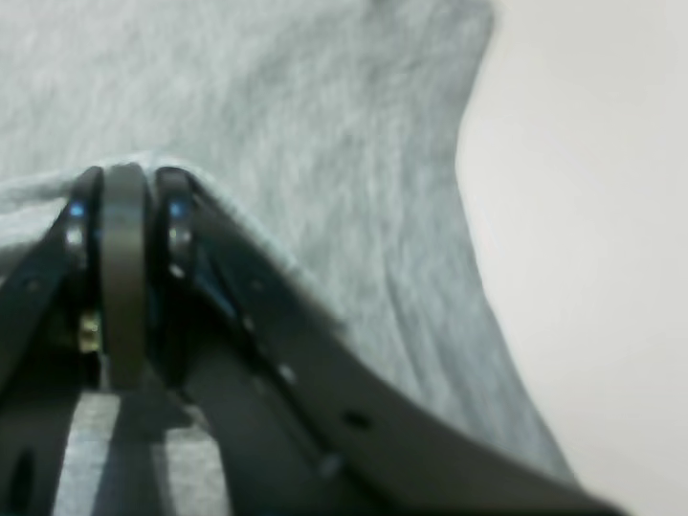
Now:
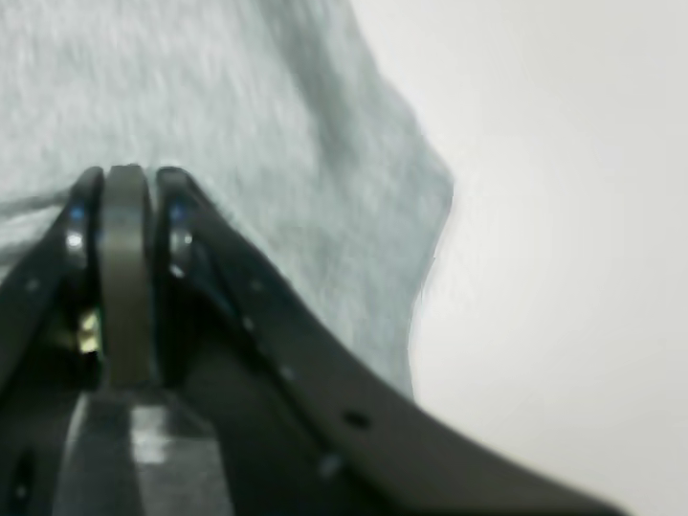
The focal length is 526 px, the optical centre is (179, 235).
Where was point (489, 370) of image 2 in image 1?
[532, 185]
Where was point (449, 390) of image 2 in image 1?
[494, 203]
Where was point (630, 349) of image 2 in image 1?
[670, 163]
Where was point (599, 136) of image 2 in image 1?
out of view
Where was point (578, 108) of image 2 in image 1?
out of view
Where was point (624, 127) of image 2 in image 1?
out of view
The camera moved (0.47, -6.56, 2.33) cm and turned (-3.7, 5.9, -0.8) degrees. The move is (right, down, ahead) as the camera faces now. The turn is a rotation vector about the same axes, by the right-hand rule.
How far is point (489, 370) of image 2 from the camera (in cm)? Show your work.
Match in image 1: (532, 185)
Lens distortion: small
With the camera's turn undone = (532, 185) rotated by (3.7, -5.9, 0.8) degrees = (461, 159)
Shift in y = 159 - 370 = -211 px
Pixels from centre = 159 - 235 = -76 px
Depth = (focal length * move down - pixels from centre * move ahead) / shift = (526 * (-6.56) - (-76) * 2.33) / (-211) = (-3450.56 - (-177.08)) / (-211) = -3273.48 / (-211) = 15.5 cm
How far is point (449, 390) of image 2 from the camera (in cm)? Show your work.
Match in image 1: (494, 203)
Lens distortion: small
With the camera's turn undone = (494, 203) rotated by (3.7, -5.9, 0.8) degrees = (427, 175)
Shift in y = 175 - 390 = -215 px
Pixels from centre = 175 - 235 = -60 px
Depth = (focal length * move down - pixels from centre * move ahead) / shift = (526 * (-6.56) - (-60) * 2.33) / (-215) = (-3450.56 - (-139.8)) / (-215) = -3310.76 / (-215) = 15.4 cm
